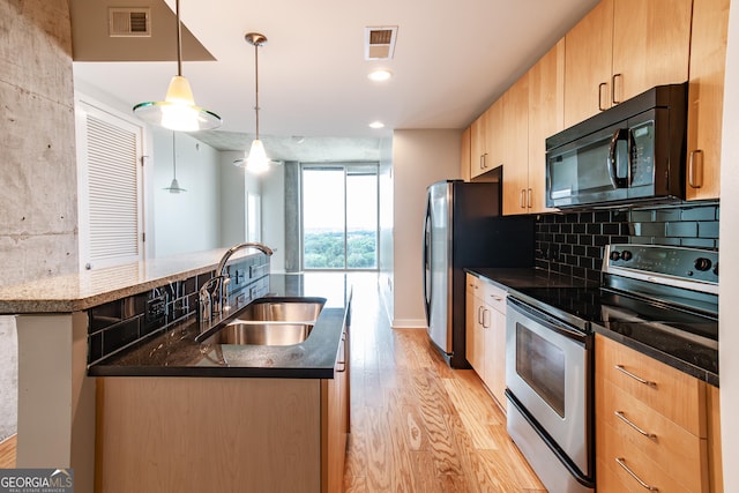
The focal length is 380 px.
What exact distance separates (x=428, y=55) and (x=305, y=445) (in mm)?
2460

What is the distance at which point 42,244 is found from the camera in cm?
227

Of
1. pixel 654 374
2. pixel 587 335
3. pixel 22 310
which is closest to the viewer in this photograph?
pixel 22 310

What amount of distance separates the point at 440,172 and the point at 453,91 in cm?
135

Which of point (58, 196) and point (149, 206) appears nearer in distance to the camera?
point (58, 196)

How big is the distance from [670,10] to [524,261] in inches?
84.5

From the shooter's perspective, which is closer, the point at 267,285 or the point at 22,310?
the point at 22,310

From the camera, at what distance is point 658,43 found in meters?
1.42

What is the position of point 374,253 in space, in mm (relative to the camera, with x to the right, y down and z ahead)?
(124, 165, 9094)

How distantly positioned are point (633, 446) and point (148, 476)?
147 centimetres

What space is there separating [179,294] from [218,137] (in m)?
5.31

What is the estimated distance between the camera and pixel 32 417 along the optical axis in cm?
95

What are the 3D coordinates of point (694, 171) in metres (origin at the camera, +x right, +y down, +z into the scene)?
(1.09, -0.25, 1.28)

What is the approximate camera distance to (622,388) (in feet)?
4.26

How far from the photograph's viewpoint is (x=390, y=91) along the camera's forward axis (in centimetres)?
325

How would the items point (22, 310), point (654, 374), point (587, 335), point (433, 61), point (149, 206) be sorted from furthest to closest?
point (149, 206), point (433, 61), point (587, 335), point (654, 374), point (22, 310)

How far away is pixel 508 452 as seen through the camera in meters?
2.11

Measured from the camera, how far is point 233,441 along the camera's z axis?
3.31 ft

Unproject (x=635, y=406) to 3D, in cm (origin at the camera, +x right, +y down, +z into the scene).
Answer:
(86, 52, 124)

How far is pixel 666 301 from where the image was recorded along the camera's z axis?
5.39ft

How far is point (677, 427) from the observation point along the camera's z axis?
1.07 meters

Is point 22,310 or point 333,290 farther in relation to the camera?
point 333,290

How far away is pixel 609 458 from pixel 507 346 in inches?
35.8
